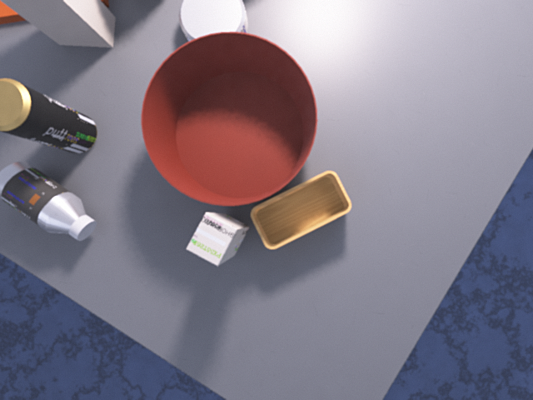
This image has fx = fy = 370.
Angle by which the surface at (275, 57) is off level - 83°
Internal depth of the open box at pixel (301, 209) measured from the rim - 4.3 cm
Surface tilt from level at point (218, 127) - 0°
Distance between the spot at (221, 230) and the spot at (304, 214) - 13.9 cm
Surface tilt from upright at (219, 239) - 90°
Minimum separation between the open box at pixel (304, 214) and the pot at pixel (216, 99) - 0.5 cm
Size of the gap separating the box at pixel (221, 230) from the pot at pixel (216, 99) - 0.9 cm
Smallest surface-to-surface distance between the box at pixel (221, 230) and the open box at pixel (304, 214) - 1.1 cm
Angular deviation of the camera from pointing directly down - 5°
